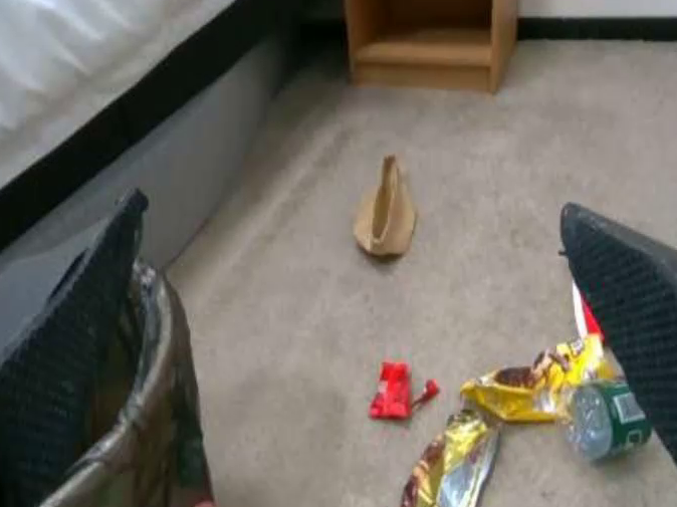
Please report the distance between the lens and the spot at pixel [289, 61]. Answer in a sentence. The image puts the spot at pixel [289, 61] at a depth of 1.457 meters.
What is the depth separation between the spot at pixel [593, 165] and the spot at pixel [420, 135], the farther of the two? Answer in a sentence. From the viewpoint, the spot at pixel [420, 135] is farther than the spot at pixel [593, 165] by approximately 0.163 meters.
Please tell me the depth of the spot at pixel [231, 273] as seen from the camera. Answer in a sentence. The spot at pixel [231, 273] has a depth from the camera of 0.867 meters.
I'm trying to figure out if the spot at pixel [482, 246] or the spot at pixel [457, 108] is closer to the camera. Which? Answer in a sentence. From the camera's viewpoint, the closer of the spot at pixel [482, 246] and the spot at pixel [457, 108] is the spot at pixel [482, 246].
